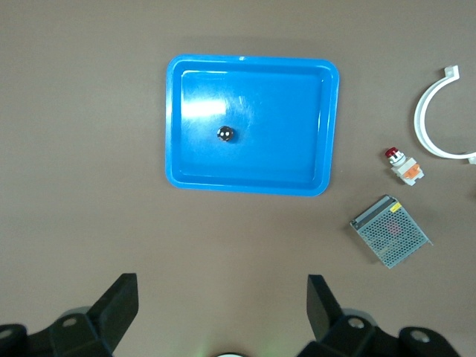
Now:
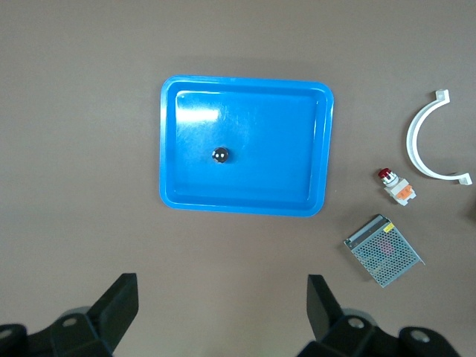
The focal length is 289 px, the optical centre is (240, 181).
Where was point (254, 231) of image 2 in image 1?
[260, 212]
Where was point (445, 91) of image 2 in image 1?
[455, 68]
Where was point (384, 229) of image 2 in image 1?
[391, 209]
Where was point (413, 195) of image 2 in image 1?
[421, 175]
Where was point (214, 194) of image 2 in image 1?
[220, 174]
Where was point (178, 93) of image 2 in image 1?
[184, 72]
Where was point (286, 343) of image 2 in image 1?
[292, 325]
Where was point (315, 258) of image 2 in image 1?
[321, 239]
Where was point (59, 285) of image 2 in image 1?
[68, 265]
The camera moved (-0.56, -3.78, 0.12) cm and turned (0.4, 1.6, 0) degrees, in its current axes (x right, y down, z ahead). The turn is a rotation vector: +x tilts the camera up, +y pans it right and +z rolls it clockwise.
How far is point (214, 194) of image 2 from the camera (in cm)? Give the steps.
Match in image 1: (220, 174)
Lens distortion: small
Without the rotation = (220, 174) rotated by (-0.4, -1.6, 0) degrees = (212, 176)
Parallax in y = 176 - 194 = -18 px
Pixels from centre = 176 - 181 = -5 px
Depth = (focal length * move down - pixels from centre * move ahead) / parallax = (289 * (-3.78) - (-5) * 0.12) / (-18) = (-1092.42 - (-0.6)) / (-18) = -1091.82 / (-18) = 60.7 cm
